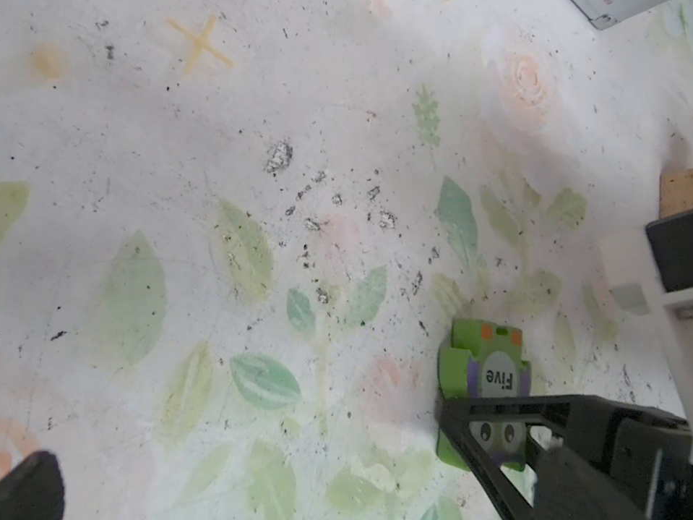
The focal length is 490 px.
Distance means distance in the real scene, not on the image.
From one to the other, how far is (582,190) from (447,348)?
183mm

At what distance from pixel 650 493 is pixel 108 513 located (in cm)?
18.5

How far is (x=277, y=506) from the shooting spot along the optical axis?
0.715 ft

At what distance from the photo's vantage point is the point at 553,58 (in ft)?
1.224

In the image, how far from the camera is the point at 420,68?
0.286 meters

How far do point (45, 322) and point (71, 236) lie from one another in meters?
0.029

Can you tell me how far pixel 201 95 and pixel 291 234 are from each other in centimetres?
7.2

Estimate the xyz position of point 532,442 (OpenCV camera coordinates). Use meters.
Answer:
(0.095, 0.087, 0.276)

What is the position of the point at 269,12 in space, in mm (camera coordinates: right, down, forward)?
(-39, -114, 227)

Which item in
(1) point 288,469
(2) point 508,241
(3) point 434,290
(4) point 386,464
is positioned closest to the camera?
(1) point 288,469

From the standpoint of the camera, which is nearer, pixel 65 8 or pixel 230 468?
pixel 65 8

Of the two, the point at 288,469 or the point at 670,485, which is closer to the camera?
the point at 670,485

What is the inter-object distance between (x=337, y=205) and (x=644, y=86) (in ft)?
1.206

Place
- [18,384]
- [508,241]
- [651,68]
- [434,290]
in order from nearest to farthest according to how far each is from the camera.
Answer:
1. [18,384]
2. [434,290]
3. [508,241]
4. [651,68]

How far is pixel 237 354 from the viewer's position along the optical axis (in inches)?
8.24

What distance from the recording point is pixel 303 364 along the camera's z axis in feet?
0.750

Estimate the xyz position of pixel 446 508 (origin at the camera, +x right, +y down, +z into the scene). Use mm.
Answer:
(50, 119, 276)

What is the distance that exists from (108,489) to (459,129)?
0.251 m

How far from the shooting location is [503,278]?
12.47 inches

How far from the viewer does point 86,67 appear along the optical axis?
0.578 feet

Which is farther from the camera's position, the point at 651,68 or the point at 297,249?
the point at 651,68

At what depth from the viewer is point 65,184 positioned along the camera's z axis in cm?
17.1

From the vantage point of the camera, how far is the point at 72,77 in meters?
0.174
